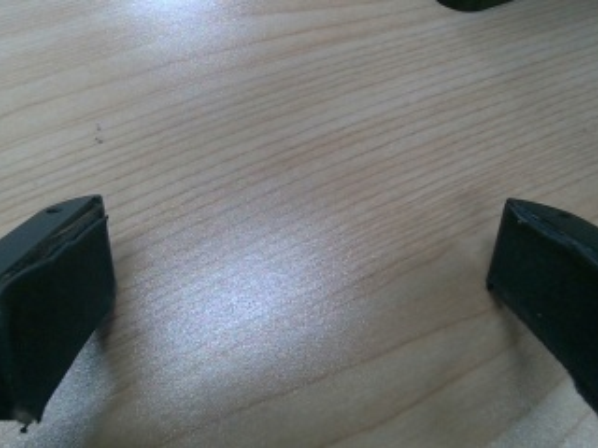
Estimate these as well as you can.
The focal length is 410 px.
Which is the closer of the two, the surface at [410, 73] or the surface at [559, 379]?
The surface at [559, 379].
What is the depth value of the surface at [483, 159]?
11.6 centimeters.
Camera distance of the bare table at [271, 140]?
11.2 centimeters.
Give me the depth of the surface at [408, 325].
9.7 centimeters.
Estimate how far from the lens the surface at [473, 282] is.
10.2 centimeters.
Let me know the depth of the surface at [292, 424].
8.6 centimeters.
Measure how far the surface at [473, 282] and the bare table at [271, 140] are from each other.
6.4 centimeters.
Say the depth of the surface at [376, 353].
9.4 centimeters.
